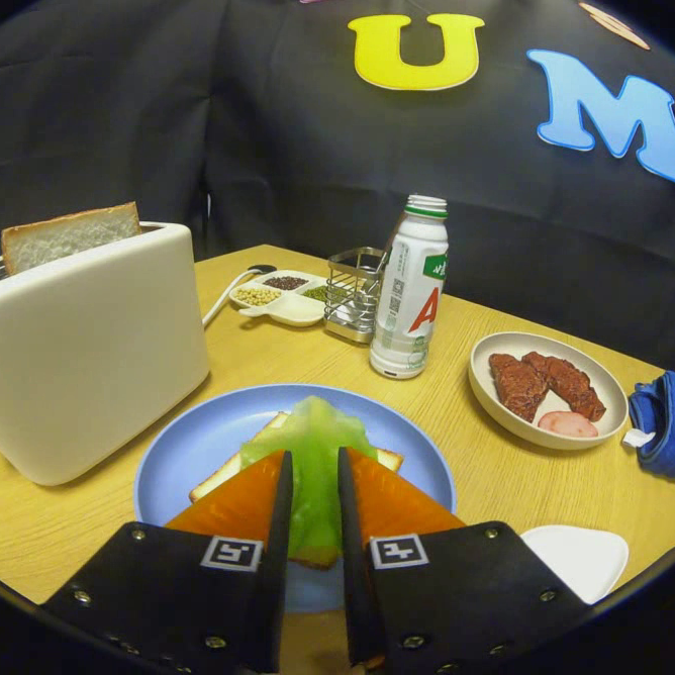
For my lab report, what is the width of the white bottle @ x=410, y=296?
Approx. 5.9 centimetres.
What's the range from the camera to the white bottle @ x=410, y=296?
Approx. 29.4 centimetres.
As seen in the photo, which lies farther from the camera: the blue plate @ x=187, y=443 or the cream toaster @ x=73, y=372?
The blue plate.
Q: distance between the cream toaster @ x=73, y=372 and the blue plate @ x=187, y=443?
Approx. 10.1 centimetres.
